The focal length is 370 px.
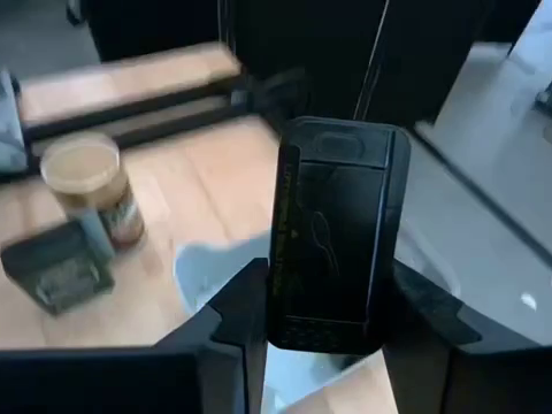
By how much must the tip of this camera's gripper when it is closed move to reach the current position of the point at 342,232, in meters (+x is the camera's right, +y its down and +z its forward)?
(0.001, -0.013, -0.020)

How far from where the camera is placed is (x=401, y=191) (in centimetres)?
8.8

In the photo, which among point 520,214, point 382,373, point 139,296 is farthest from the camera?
point 520,214

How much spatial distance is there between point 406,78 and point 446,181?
48.4cm

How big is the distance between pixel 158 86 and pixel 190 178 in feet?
0.604

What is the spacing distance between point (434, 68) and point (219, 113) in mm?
1356

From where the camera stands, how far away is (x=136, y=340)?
325 mm

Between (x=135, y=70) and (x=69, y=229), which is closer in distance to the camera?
(x=69, y=229)

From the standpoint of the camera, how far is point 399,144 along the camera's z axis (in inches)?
3.40

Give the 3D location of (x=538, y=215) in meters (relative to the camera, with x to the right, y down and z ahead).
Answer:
(1.123, 0.037, 1.538)

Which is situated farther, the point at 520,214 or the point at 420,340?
the point at 520,214

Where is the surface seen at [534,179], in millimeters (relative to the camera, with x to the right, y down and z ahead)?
(1204, -126, 1680)

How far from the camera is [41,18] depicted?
2.081 metres

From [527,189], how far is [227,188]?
169.9 centimetres

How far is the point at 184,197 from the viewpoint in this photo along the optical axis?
0.424m

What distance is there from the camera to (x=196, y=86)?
519 millimetres

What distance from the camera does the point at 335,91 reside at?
1419 mm

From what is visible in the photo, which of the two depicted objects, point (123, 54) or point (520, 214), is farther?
point (520, 214)

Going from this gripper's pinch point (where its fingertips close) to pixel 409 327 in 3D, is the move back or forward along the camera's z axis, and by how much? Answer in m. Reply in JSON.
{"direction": "back", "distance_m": 0.030}

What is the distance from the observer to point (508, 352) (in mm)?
51

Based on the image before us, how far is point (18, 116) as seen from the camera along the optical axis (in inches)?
18.04

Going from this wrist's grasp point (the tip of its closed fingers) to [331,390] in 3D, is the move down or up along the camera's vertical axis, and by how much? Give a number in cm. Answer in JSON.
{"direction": "down", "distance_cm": 13.5}

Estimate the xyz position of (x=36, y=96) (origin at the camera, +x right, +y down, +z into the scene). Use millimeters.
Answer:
(-321, -149, 508)

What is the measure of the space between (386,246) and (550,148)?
2.233 meters

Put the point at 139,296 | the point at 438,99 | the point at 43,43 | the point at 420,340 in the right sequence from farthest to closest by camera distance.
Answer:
1. the point at 43,43
2. the point at 438,99
3. the point at 139,296
4. the point at 420,340

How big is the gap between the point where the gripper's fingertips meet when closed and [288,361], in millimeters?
239

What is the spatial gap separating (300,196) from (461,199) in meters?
1.679
